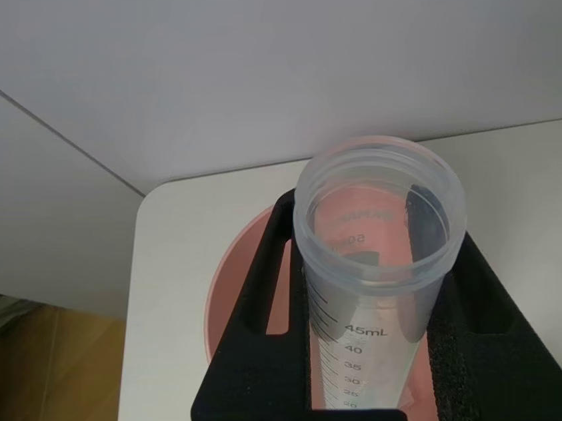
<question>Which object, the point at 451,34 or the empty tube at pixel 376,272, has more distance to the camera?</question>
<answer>Farther: the point at 451,34</answer>
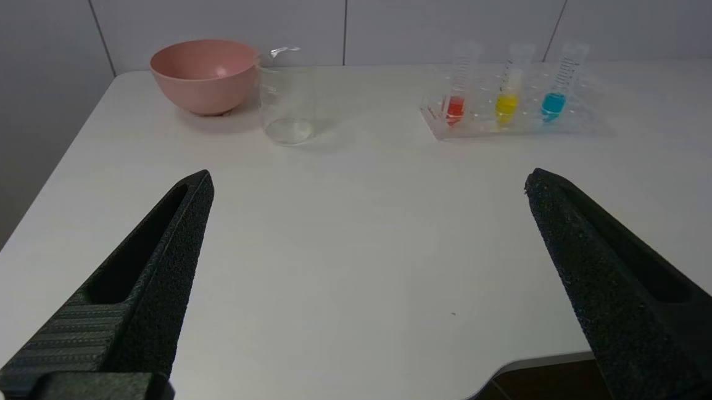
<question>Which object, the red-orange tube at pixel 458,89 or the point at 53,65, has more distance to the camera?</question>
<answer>Farther: the point at 53,65</answer>
